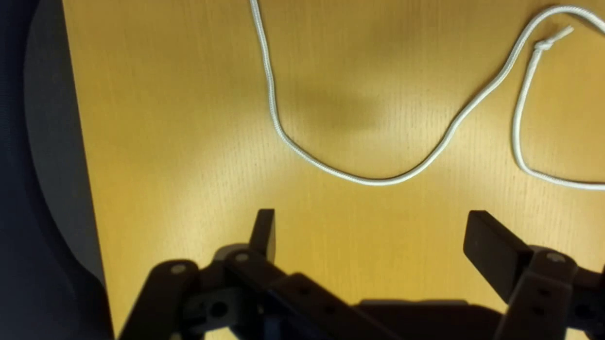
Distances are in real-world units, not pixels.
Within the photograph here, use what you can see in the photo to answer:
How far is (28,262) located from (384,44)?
519 mm

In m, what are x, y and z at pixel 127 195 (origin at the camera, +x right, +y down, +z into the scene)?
(-0.187, 0.027, 0.382)

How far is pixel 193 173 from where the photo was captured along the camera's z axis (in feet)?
1.22

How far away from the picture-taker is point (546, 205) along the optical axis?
363 millimetres

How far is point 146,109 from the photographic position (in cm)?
35.5

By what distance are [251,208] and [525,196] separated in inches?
11.14

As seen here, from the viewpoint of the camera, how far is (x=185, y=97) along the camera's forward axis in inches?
13.80

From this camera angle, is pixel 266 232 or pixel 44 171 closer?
pixel 266 232

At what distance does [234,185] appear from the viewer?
1.230 feet

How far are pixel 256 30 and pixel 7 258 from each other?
433 mm

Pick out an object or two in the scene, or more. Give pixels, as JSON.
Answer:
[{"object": "rope", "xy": [373, 181]}]

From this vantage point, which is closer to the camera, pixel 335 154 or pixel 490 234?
pixel 490 234

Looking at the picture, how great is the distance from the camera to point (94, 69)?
347 mm

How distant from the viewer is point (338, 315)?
82 mm

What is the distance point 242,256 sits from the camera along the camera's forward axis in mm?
114

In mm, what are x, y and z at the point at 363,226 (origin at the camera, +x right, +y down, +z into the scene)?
(65, 61, 381)

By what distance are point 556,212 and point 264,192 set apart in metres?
0.30

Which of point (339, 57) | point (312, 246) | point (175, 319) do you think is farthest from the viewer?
point (312, 246)
